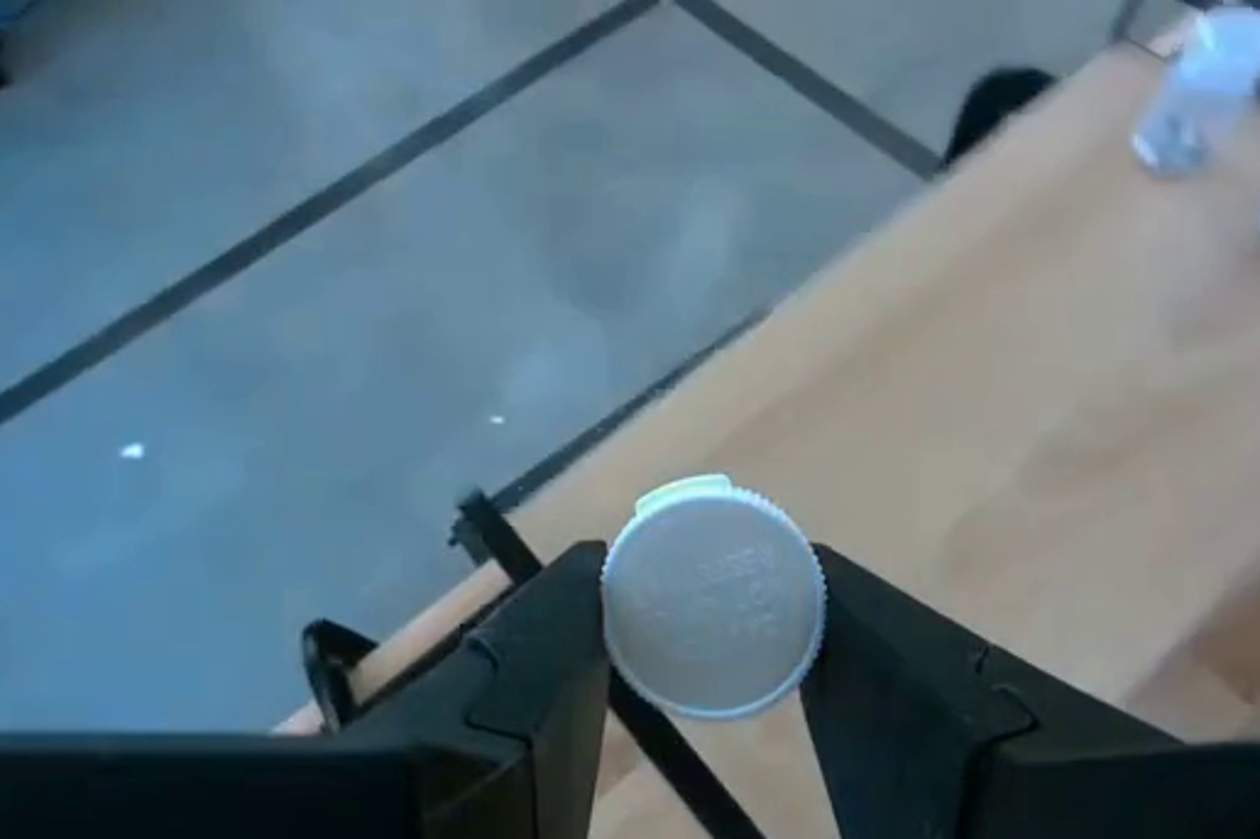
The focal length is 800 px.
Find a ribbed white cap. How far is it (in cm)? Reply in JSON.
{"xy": [715, 585], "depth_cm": 8.7}
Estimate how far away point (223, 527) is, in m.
1.42
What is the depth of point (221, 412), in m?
1.53
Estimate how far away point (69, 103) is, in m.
1.96
